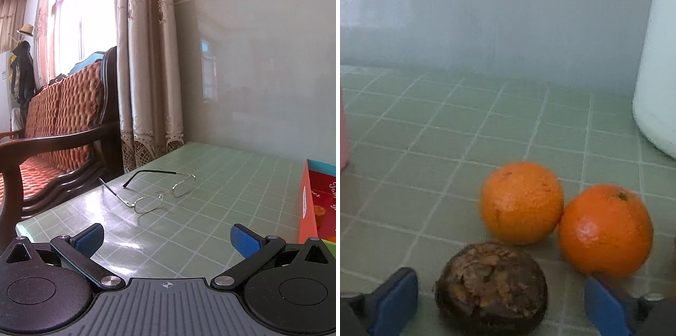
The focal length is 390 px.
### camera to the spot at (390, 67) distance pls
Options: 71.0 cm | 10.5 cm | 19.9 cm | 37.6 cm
37.6 cm

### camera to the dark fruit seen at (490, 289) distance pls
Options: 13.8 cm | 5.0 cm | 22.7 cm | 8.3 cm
13.8 cm

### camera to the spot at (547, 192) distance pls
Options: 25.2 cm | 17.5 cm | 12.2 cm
17.5 cm

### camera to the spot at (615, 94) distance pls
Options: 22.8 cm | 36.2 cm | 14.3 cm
36.2 cm

